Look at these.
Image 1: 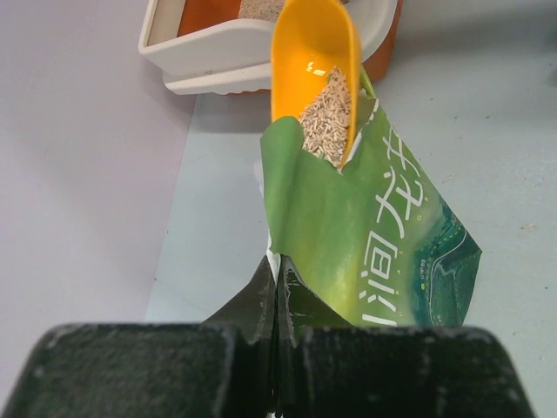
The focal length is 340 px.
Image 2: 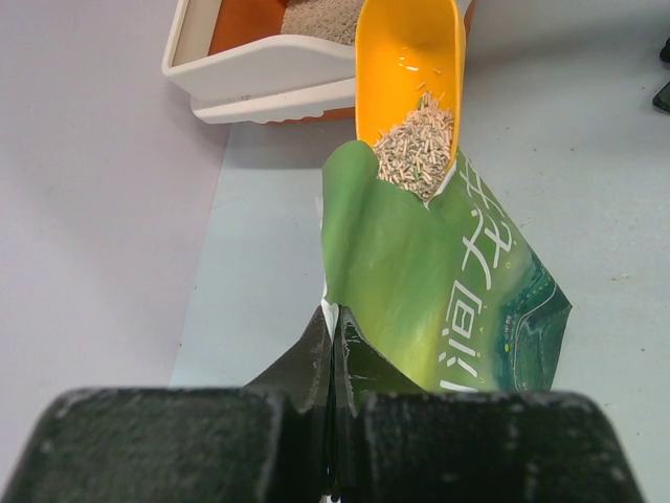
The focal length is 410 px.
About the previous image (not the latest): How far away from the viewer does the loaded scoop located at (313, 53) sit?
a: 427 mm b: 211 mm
b
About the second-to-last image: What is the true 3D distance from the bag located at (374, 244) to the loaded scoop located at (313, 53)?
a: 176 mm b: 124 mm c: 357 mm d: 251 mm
b
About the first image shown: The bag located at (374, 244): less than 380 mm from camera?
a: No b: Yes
b
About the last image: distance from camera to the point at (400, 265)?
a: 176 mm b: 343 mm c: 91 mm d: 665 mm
a
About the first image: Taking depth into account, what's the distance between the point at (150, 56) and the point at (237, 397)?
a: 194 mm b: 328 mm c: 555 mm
c
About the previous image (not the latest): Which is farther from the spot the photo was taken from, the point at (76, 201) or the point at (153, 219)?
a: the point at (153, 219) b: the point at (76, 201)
a
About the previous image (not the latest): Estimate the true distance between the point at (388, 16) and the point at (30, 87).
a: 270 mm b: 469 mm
b
